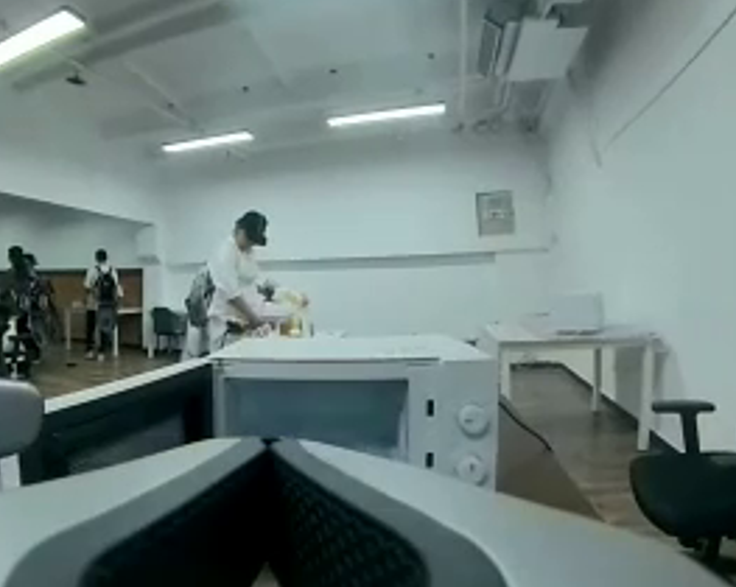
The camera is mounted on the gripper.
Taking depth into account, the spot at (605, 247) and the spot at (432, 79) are 8.3 ft apart.
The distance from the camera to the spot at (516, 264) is 17.6 ft.
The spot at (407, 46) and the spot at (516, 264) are 9.6 ft apart.
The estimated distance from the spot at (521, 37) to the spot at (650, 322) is 7.4 ft.
